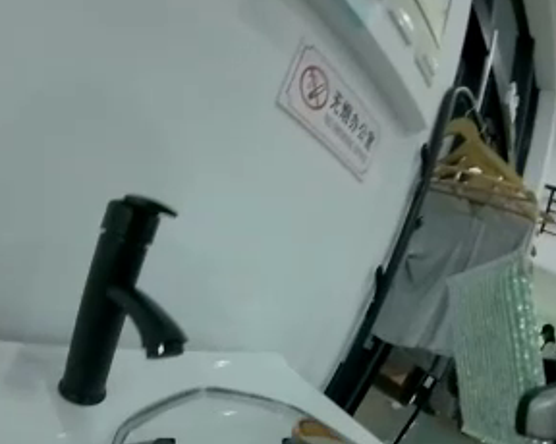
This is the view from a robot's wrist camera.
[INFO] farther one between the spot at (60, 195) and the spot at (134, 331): the spot at (134, 331)
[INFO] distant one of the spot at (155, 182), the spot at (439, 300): the spot at (439, 300)
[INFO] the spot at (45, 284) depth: 24 centimeters
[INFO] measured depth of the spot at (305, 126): 46 centimeters
